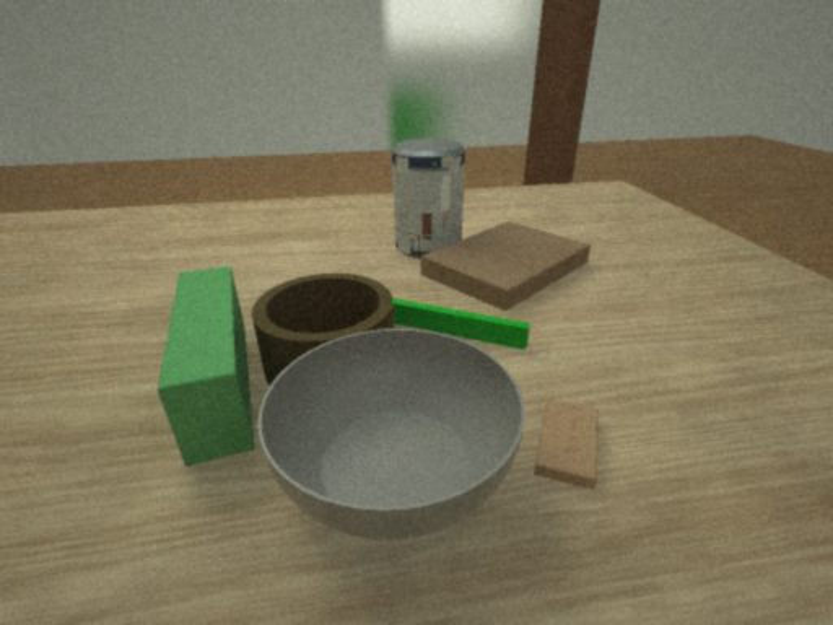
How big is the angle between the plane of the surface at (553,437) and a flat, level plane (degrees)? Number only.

0

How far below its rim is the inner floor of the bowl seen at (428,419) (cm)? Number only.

4.3

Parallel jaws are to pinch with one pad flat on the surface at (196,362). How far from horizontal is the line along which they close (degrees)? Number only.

90

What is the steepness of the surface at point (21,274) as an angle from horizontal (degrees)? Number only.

0

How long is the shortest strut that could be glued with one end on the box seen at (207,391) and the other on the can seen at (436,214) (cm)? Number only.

18.9

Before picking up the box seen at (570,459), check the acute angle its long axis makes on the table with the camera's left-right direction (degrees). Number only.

71

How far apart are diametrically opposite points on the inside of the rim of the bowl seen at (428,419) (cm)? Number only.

12.2

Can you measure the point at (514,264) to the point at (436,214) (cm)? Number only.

9.6

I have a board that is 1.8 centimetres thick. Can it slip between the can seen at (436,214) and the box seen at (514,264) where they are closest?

no

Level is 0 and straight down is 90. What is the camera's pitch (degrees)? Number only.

30

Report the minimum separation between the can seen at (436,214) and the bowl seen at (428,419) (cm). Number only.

21.6

